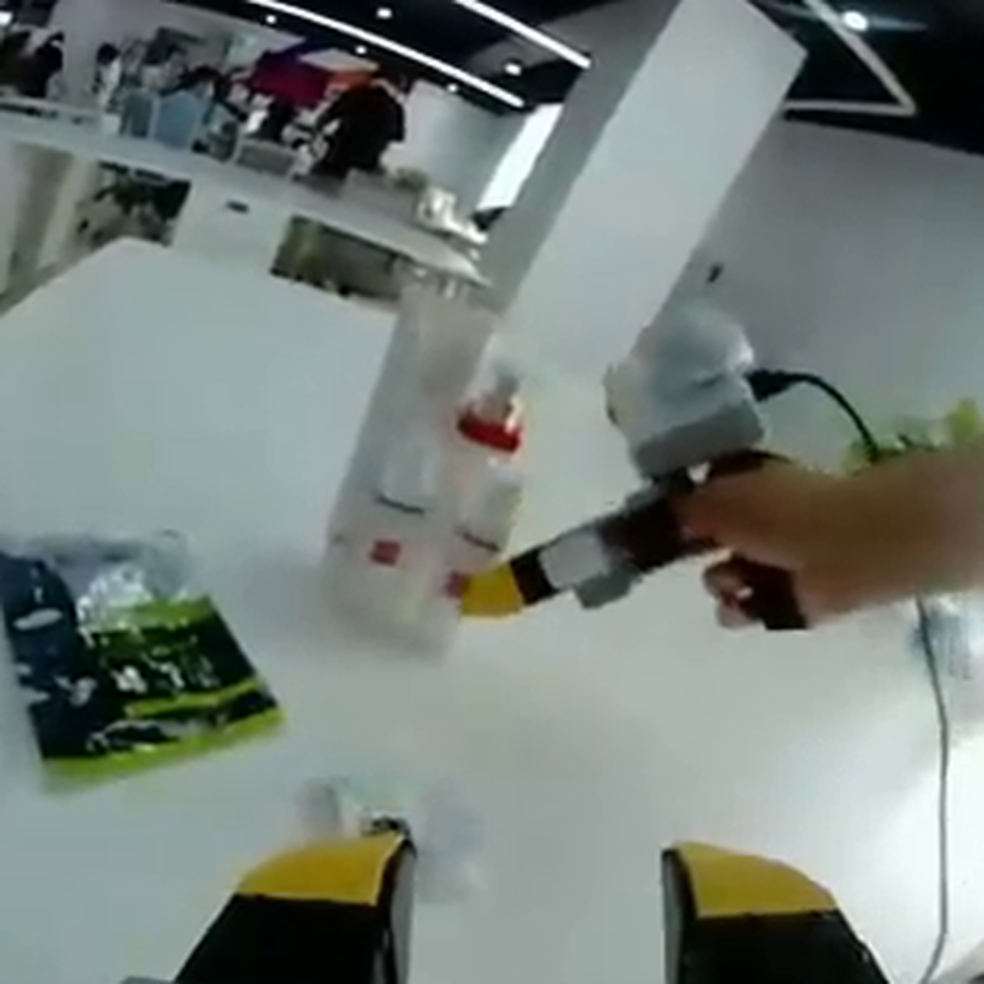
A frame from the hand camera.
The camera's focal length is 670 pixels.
Question: Would you mind estimating how wide the clustered bottles seen at (434, 481) is? Tell me briefly.
Answer: Just about 94 mm.

Question: What is the length of the clustered bottles seen at (434, 481) at its widest or tallest, whichever is longer? Tell me briefly.
Answer: Somewhere around 189 mm.

Question: Depth to the green packet seen at (130, 653), please. Answer in a sentence.
Answer: I'd estimate 264 mm.

Question: Can you tell how far the white pillar seen at (640, 167) is from the camera? Tell me briefly.
Answer: Roughly 2477 mm from the viewpoint.

Question: Distance of the clustered bottles seen at (434, 481) from the lens? Tell me briefly.
Answer: About 351 mm.

